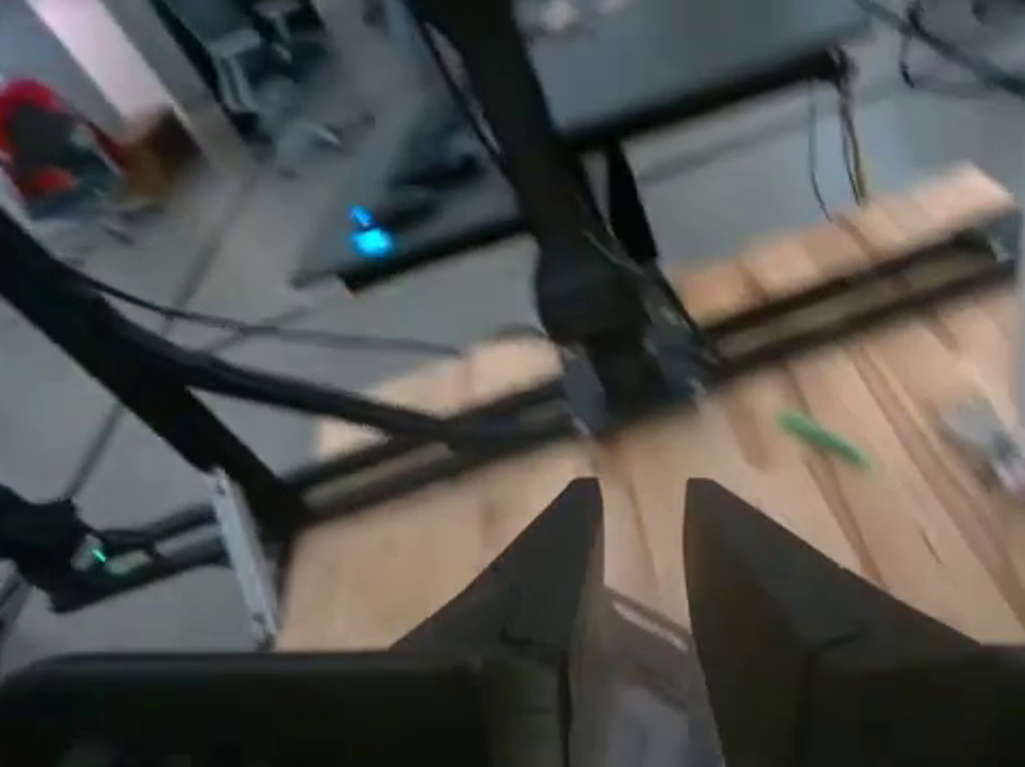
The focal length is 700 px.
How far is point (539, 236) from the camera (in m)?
0.520
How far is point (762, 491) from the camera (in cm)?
53.7
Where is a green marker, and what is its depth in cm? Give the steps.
Position in the image: (826, 438)
Edge pixels: (783, 414), (862, 466)
Size in the image = sqrt((862 - 783)^2 + (466 - 414)^2) = 95 px
Physical size ≈ 7.6 cm
Depth = focal length * physical size / size in the image = 700 * 7.6 / 95 = 56.0 cm
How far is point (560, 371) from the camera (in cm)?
68.9
